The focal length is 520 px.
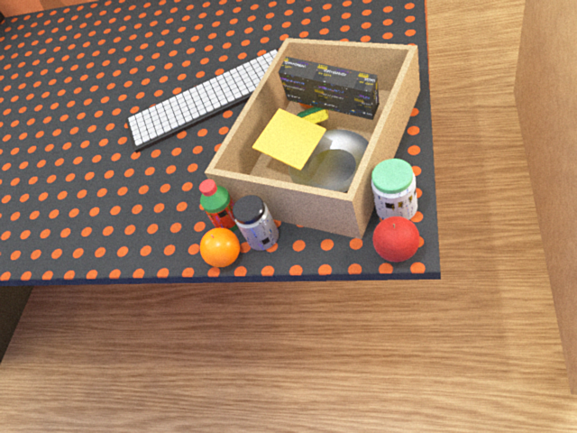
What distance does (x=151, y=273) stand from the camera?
103.2cm

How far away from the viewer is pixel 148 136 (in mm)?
1253

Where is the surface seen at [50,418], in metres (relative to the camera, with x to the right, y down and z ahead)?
(-0.743, 0.628, 1.608)

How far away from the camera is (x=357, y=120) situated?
3.709ft

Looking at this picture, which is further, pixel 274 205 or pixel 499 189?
pixel 499 189

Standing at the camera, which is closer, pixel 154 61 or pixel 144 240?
pixel 144 240

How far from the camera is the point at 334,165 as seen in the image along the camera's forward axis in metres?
1.067

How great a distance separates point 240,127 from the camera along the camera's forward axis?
104.5 cm

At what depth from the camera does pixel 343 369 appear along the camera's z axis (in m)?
1.468

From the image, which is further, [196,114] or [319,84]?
[196,114]

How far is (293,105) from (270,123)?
17.7cm

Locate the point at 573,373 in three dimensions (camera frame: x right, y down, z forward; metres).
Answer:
(0.695, 0.383, 1.256)

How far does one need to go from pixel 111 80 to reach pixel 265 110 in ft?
1.920

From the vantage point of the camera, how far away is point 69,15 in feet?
5.738

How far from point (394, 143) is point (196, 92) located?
547mm

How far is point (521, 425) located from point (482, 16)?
1656mm

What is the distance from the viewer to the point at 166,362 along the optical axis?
162.0cm
